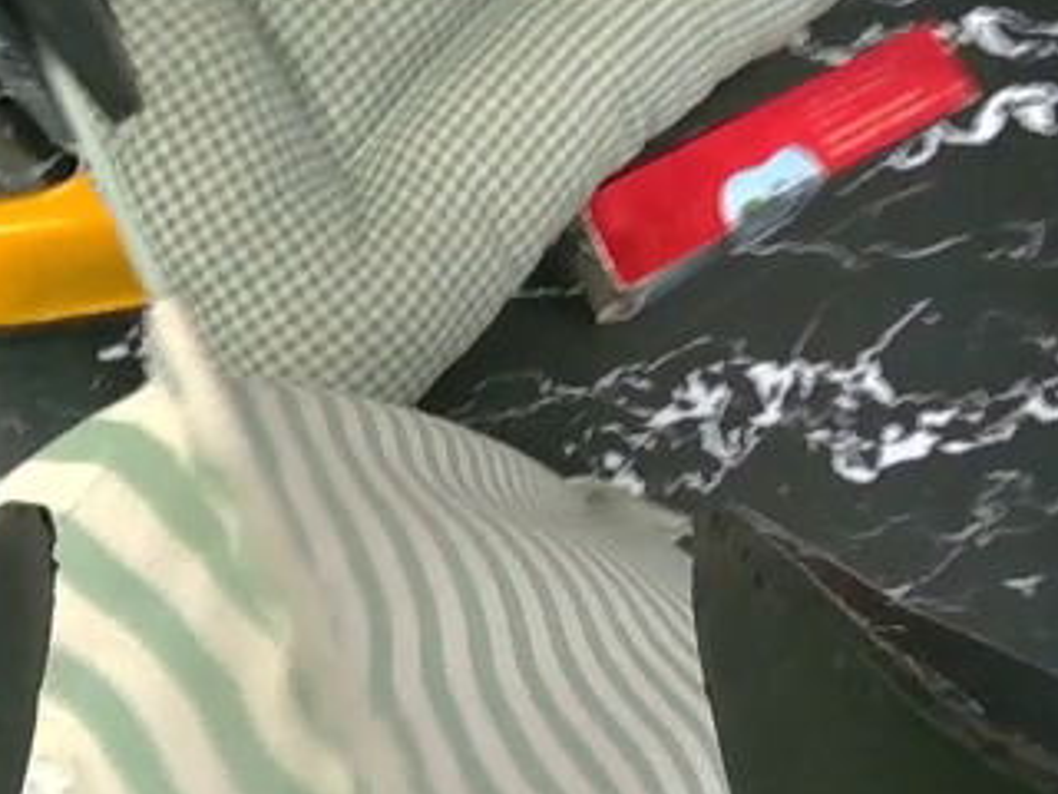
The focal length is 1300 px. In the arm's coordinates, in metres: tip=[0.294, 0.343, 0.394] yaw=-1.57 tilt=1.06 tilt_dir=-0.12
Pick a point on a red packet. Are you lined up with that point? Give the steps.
Red packet: pixel (778, 170)
Going straight down, the gripper lands at: (182, 580)
Offset right in the picture ≈ 0.237 m
Offset up in the picture ≈ 0.166 m
Picture right, in the arm's axes = (cos(yaw), sin(yaw)) = (cos(-1.57), sin(-1.57)) = (0.001, -1.000)
Picture up, in the arm's axes = (-sin(yaw), cos(yaw)) = (1.000, 0.001)
Move = offset right * picture right + offset up * picture up = 0.237 * (0.001, -1.000) + 0.166 * (1.000, 0.001) = (0.166, -0.237) m
Target = tip + move = (0.294, 0.343) + (0.166, -0.237) = (0.460, 0.106) m
Distance to move = sqrt(0.166^2 + (-0.237)^2) = 0.289 m
Lined up (within 0.02 m)? 0.289 >= 0.02, so no
